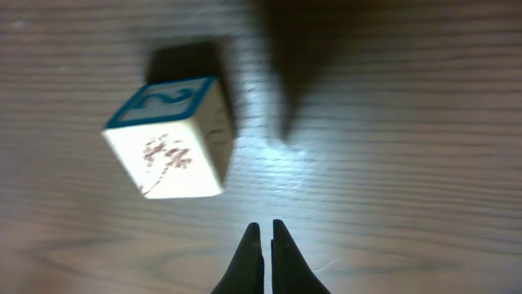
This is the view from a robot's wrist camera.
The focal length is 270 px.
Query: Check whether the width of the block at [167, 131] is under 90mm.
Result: Yes.
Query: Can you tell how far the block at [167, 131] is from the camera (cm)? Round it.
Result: 7cm.
